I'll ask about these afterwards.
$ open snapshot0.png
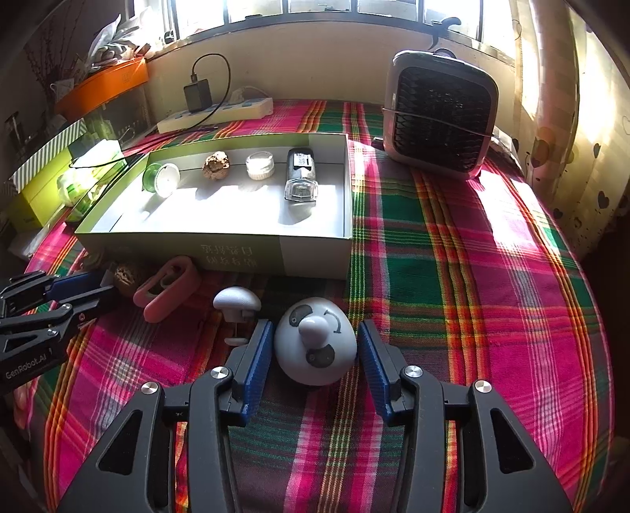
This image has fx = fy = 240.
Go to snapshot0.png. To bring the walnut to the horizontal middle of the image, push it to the right.
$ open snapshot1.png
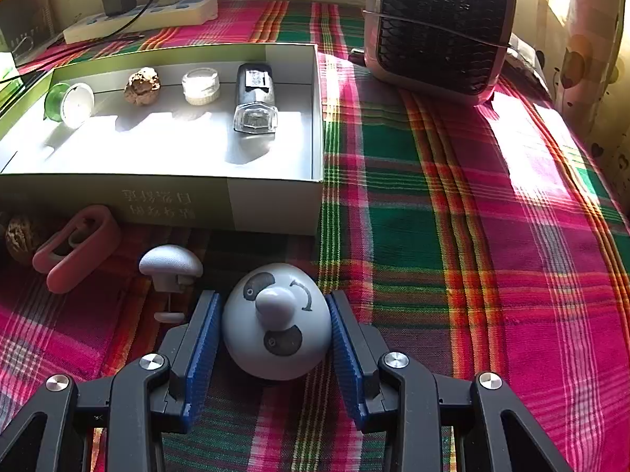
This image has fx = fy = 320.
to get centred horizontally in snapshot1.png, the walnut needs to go right.
